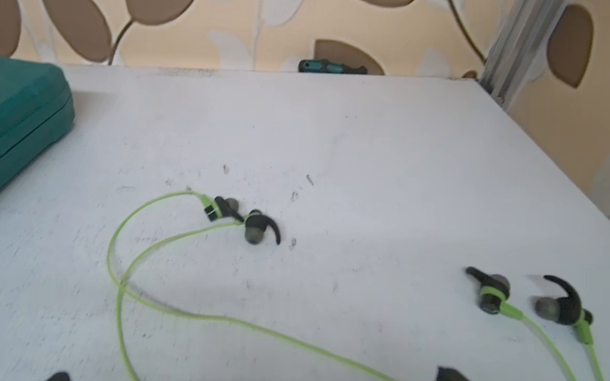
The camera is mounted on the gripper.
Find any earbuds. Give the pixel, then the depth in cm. (256, 228), 24.2 cm
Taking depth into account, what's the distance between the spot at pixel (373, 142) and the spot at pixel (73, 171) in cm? A straight line from the spot at pixel (373, 142) to the spot at pixel (73, 171) would be 27.3 cm long.
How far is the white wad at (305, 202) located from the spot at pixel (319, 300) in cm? I can't find the white wad in this picture.
